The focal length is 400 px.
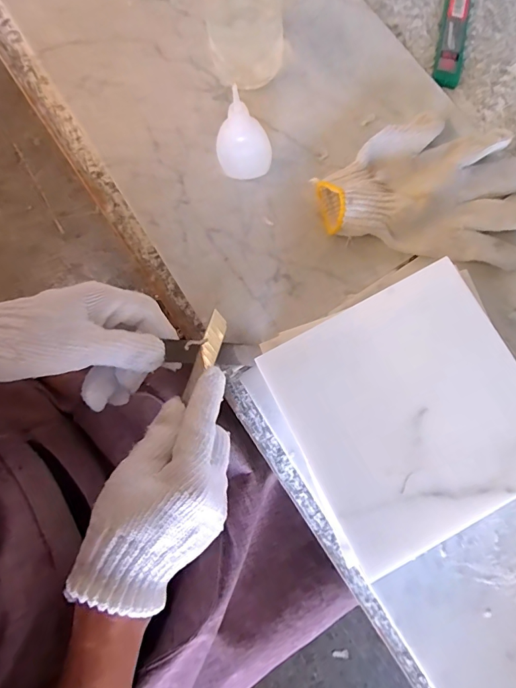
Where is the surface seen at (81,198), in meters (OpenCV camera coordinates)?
(-0.548, -0.459, 1.247)

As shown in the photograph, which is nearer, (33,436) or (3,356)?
(3,356)

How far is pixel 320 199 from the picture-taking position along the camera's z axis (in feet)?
1.115

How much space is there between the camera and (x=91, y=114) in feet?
1.219

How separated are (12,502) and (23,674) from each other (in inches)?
3.87

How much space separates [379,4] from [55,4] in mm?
324

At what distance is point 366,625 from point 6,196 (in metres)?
1.568

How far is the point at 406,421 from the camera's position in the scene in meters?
0.264

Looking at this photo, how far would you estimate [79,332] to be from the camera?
0.267 m

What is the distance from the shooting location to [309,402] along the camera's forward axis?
27.0 cm

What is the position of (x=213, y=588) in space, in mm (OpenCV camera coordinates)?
(-35, 200, 354)

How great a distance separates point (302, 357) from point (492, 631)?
0.244 meters

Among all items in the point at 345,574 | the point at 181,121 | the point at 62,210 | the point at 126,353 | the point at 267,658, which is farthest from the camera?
the point at 62,210

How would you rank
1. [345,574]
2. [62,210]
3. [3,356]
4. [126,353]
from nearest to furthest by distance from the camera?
1. [3,356]
2. [126,353]
3. [345,574]
4. [62,210]

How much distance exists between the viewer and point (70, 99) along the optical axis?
37.6 cm

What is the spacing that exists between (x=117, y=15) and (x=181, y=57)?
0.080 m

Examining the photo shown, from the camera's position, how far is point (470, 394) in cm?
26.3

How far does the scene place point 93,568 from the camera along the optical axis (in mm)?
251

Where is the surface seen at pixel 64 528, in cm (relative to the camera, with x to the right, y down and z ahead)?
(-13.3, 12.6, 29.9)

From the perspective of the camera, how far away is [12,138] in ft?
4.214

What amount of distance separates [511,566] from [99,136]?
0.495m

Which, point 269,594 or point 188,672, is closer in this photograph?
point 188,672
